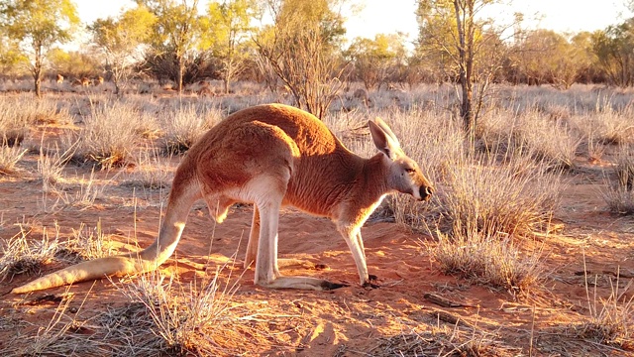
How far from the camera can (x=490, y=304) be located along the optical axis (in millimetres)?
3828

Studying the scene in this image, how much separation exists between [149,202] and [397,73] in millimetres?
26428

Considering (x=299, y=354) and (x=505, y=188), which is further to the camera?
(x=505, y=188)

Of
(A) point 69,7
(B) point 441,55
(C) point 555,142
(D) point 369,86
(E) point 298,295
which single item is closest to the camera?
(E) point 298,295

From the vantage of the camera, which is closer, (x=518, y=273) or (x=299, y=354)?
(x=299, y=354)

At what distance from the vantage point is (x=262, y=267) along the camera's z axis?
12.8 feet

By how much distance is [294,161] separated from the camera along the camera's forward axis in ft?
13.6

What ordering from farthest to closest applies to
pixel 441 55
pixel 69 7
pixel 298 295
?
pixel 69 7, pixel 441 55, pixel 298 295

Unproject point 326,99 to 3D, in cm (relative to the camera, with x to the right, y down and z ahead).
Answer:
(16, -137, 909)

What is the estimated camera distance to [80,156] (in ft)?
32.5

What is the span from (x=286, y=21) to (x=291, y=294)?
22.0 feet

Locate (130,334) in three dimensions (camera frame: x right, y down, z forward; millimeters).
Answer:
(-1031, 861, 2877)

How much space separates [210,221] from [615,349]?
15.4ft

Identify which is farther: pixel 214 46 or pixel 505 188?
pixel 214 46

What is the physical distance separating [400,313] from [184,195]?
1.88m

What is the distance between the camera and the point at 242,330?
3.00m

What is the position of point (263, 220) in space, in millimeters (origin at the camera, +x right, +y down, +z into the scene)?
(-409, 319, 3951)

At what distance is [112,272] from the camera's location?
373 centimetres

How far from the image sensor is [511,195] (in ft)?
18.1

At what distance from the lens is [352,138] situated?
1033cm

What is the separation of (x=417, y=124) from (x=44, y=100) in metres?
12.4

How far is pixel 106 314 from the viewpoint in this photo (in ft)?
10.1

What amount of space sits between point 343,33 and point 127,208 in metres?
32.0
